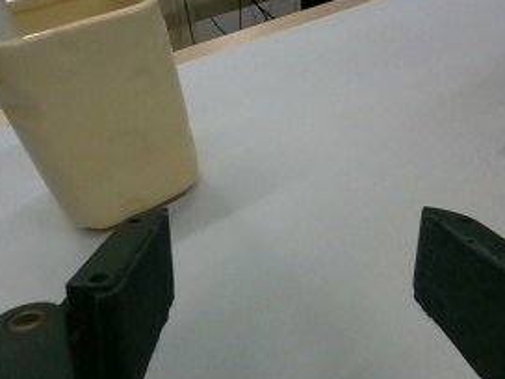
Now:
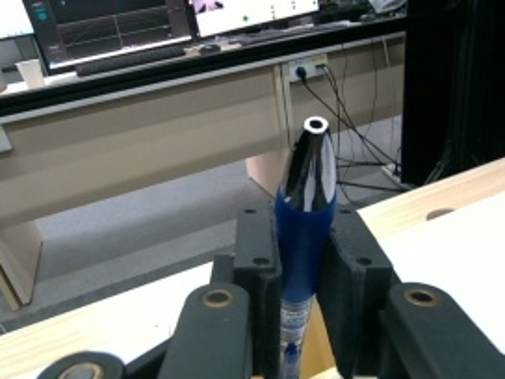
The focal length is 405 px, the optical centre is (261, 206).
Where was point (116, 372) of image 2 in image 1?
on the gripper
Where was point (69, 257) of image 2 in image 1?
out of view
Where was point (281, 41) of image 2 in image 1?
out of view
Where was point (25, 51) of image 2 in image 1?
out of view
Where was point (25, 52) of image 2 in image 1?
out of view
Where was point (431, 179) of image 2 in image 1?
hidden
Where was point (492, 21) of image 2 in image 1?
out of view
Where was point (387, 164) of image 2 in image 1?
hidden
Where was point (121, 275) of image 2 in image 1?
hidden
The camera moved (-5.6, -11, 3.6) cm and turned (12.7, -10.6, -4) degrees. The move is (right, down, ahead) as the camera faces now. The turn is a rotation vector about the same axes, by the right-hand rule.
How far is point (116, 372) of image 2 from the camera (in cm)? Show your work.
In image 1: it moves with the camera, so can't triangulate
Depth by eye ≈ 5.6 cm
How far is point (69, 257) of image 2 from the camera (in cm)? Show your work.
In image 1: out of view, so can't triangulate
Depth by eye ≈ 184.4 cm
